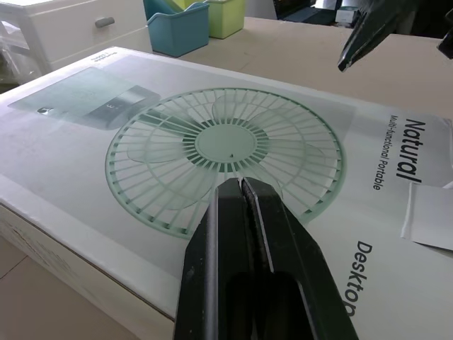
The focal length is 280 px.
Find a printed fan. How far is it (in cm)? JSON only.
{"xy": [227, 145], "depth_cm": 13.2}
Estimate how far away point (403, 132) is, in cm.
13.8
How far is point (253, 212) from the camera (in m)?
0.080
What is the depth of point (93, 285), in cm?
11.1
